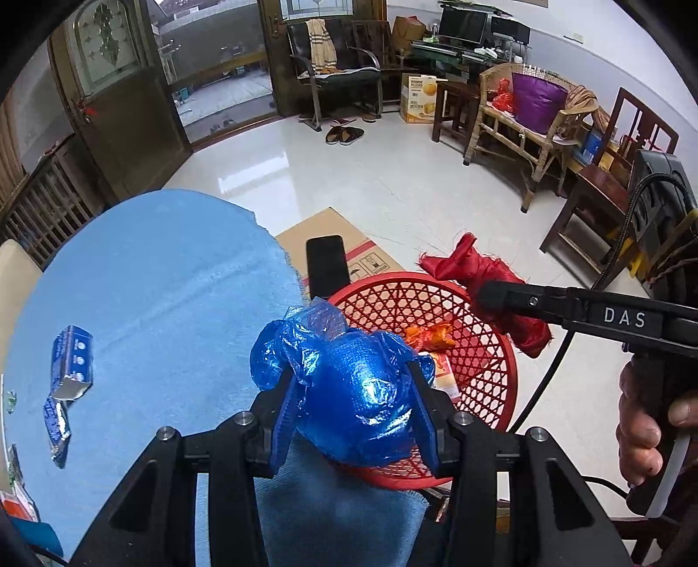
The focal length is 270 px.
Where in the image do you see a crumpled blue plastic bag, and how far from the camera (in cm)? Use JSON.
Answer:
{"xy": [349, 384], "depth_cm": 9.7}

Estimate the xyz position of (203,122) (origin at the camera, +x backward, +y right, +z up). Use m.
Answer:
(-2.231, -1.651, 2.028)

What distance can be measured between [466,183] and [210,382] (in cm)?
154.9

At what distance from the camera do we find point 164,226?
33.8 cm

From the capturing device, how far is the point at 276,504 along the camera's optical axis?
153mm

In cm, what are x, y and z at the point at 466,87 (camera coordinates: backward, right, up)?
(-117.2, 75.7, 134.5)

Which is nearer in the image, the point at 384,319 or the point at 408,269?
the point at 384,319

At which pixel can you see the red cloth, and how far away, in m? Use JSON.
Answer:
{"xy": [471, 266], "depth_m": 0.156}

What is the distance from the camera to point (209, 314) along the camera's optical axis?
247mm

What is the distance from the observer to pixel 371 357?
10.5 centimetres

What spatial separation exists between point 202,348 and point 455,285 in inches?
11.34

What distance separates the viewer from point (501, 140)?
1.089 metres

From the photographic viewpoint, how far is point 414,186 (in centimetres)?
130.4

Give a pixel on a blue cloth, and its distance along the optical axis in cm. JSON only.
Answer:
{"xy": [152, 305], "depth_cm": 25.8}

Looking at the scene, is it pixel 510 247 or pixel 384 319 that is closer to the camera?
pixel 384 319

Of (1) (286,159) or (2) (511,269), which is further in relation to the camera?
(1) (286,159)

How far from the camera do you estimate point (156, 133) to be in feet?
4.396

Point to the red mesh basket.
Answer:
(484, 374)

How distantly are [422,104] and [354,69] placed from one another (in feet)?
2.038

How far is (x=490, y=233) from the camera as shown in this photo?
1.096 meters

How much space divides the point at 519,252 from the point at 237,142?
2194 mm
